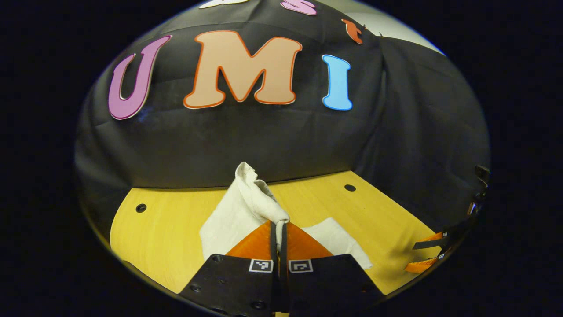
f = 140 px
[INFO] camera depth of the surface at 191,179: 411 mm
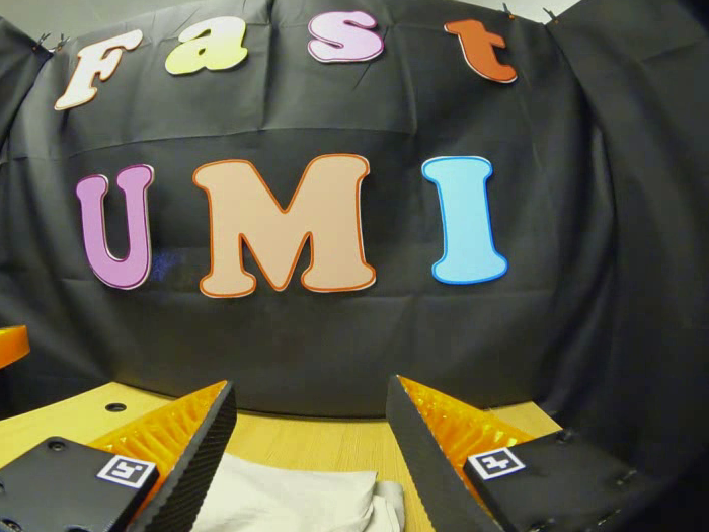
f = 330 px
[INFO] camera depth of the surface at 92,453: 57 mm
